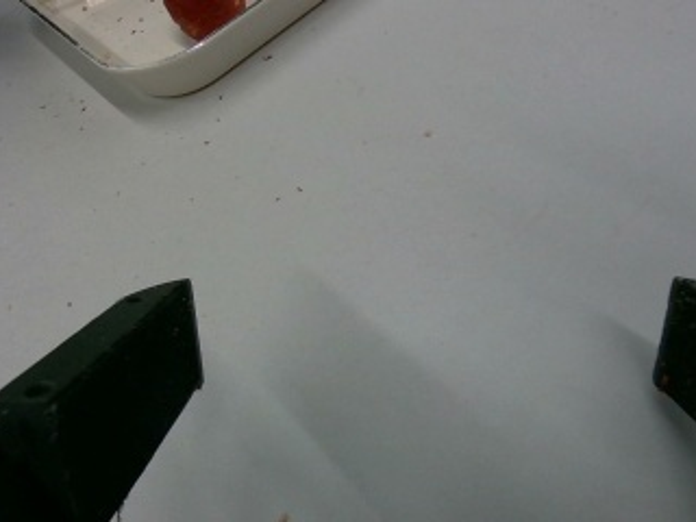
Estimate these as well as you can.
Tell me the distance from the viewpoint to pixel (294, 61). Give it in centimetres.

approx. 18 cm

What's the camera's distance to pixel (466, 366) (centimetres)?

approx. 11 cm

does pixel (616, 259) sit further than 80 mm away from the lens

yes

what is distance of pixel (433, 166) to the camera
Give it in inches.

approx. 5 in

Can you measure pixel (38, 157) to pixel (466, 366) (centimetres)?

approx. 18 cm

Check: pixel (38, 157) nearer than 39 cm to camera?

yes

